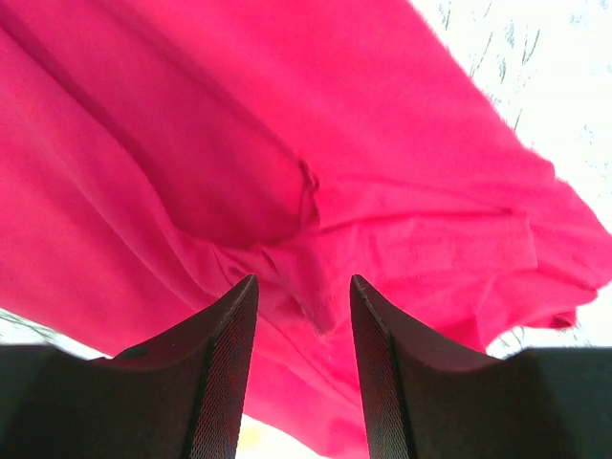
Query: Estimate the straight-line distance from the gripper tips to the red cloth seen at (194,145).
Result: Looks like 75 mm.
